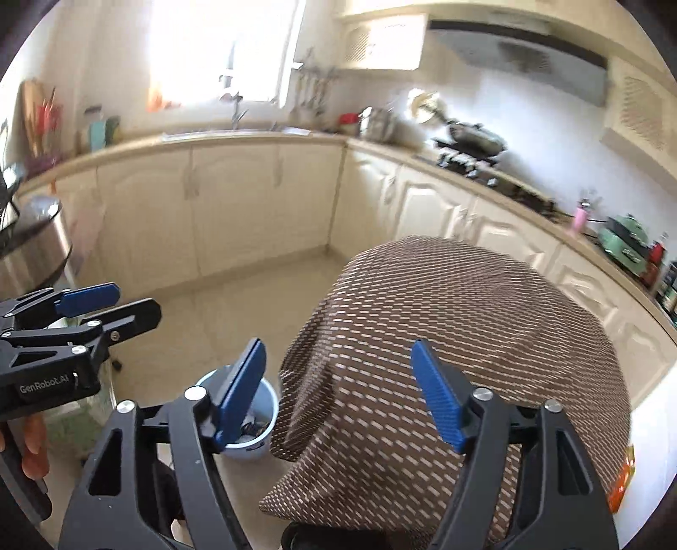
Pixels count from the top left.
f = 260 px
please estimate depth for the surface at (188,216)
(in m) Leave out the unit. 1.029
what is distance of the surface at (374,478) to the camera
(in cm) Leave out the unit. 14.9
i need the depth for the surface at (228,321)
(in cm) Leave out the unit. 114.3
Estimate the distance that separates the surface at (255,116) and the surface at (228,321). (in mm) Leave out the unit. 1317
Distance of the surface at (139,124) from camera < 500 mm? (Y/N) N
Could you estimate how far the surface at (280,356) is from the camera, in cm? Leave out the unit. 104.5
